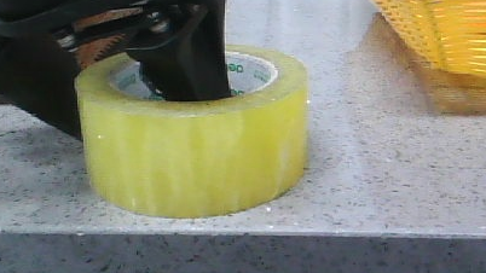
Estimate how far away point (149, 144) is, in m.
0.246
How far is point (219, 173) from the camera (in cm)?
25.3
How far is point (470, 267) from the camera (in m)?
0.255
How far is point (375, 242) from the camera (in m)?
0.251
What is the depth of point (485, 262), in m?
0.254
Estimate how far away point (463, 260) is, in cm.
25.4
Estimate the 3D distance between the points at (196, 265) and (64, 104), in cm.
12.2
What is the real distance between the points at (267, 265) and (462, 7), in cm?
18.3
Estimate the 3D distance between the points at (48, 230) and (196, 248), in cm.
6.3
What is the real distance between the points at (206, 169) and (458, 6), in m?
0.176
